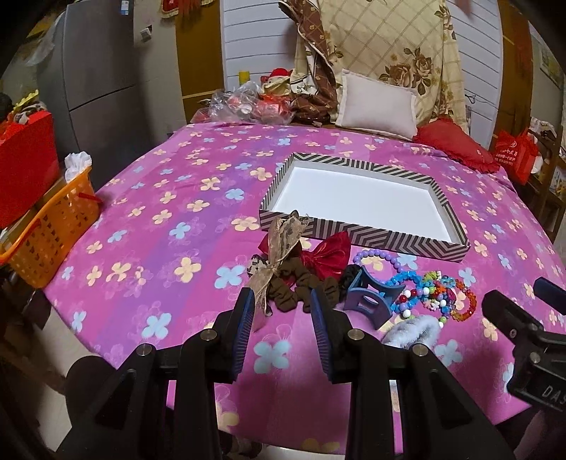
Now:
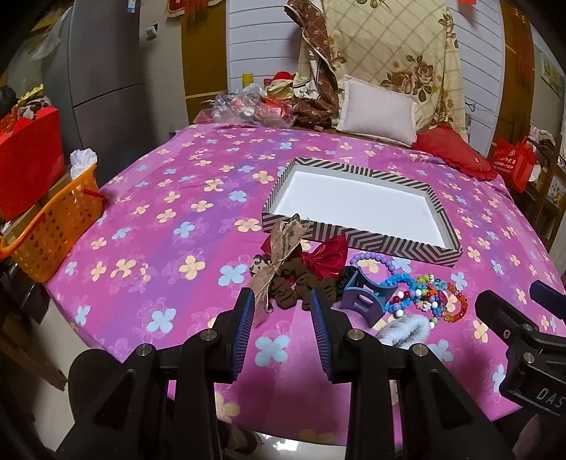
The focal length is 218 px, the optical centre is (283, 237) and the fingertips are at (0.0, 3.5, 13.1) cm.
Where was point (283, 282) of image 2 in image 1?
[282, 284]
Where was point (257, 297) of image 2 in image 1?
[255, 298]
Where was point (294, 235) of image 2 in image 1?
[292, 233]
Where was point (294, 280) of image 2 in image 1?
[294, 281]
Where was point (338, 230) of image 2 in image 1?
[340, 227]
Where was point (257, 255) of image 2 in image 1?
[255, 255]
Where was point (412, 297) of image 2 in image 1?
[419, 296]
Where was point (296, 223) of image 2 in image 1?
[295, 220]
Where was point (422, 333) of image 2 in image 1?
[432, 335]
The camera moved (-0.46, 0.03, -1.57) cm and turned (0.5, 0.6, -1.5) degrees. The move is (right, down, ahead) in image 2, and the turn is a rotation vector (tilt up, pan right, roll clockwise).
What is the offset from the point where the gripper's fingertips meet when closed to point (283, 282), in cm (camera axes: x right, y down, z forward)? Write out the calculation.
Same point in image 1: (282, 284)
Lens distortion: small
Without the rotation = (282, 284) rotated by (-0.5, -0.6, 1.5) degrees = (278, 286)
Parallax in x = 278 - 283 = -5 px, too small to triangulate
Depth by eye ≈ 23.7 cm
Right of the camera = (x - centre x) * depth / focal length = (283 - 283) * 23.7 / 218 = 0.0 cm
Down from the camera = (y - centre y) * depth / focal length = (282 - 237) * 23.7 / 218 = 4.9 cm
Offset = (right, down, depth) - fingertips = (0.0, 4.9, 23.7) - (0.0, 3.5, 13.1) = (0.0, 1.4, 10.6) cm
Is that point where the fingertips would close? no
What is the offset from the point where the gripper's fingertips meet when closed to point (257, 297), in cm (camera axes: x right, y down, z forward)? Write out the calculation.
Same point in image 1: (255, 298)
Lens distortion: small
Without the rotation = (255, 298) rotated by (-0.5, -0.6, 1.5) degrees = (251, 299)
Parallax in x = 251 - 257 = -6 px, too small to triangulate
Depth by eye ≈ 22.3 cm
Right of the camera = (x - centre x) * depth / focal length = (257 - 283) * 22.3 / 218 = -2.7 cm
Down from the camera = (y - centre y) * depth / focal length = (297 - 237) * 22.3 / 218 = 6.1 cm
Offset = (right, down, depth) - fingertips = (-2.7, 6.1, 22.3) - (0.0, 3.5, 13.1) = (-2.7, 2.6, 9.2) cm
Is that point where the fingertips would close? no
